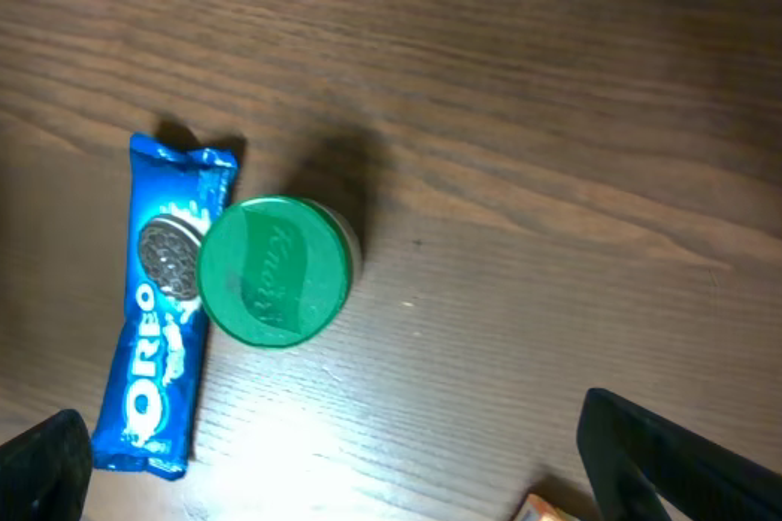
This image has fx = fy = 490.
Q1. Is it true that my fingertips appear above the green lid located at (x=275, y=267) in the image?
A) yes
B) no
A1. B

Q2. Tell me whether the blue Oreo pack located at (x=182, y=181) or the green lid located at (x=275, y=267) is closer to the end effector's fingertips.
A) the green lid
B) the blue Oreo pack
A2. A

